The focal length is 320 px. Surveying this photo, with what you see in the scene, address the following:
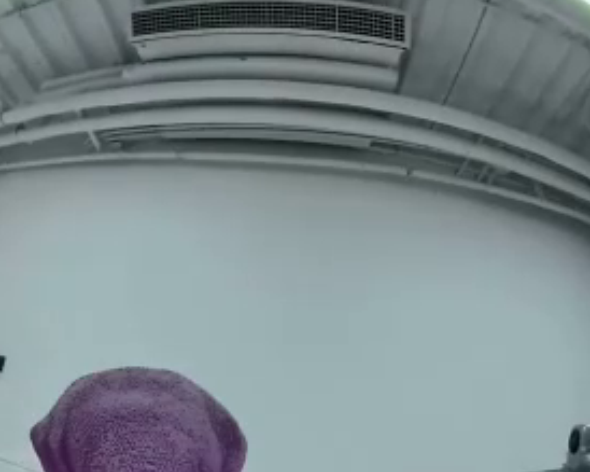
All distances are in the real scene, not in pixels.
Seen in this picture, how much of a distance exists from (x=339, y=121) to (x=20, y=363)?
2138 mm

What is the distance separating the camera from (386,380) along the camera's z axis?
1.499 metres

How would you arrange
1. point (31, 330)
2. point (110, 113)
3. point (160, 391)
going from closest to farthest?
point (160, 391) < point (31, 330) < point (110, 113)

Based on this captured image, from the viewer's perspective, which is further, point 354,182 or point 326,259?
point 354,182

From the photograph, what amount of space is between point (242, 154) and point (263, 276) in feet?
2.440

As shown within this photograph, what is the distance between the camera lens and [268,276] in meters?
1.665

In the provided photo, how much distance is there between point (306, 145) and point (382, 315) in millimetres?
1071

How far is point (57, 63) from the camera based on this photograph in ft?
5.600

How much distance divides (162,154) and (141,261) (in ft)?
2.269

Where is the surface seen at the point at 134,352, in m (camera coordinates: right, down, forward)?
(-0.753, 0.544, 1.369)

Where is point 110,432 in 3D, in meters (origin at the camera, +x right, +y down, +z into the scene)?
(-0.057, 0.063, 0.080)

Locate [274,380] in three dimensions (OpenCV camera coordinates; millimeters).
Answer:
(-62, 642, 1413)

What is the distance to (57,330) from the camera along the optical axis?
4.438 feet

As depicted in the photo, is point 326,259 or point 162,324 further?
point 326,259

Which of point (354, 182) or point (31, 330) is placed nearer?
point (31, 330)

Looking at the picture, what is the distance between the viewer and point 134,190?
73.20 inches

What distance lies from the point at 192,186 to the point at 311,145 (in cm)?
74.4

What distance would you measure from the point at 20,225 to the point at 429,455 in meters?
2.690

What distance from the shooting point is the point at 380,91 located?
5.609 ft

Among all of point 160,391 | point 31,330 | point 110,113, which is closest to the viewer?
point 160,391

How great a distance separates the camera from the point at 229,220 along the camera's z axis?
180.6 cm

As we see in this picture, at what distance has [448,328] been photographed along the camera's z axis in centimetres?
167.8

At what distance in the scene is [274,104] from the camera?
1.811 meters
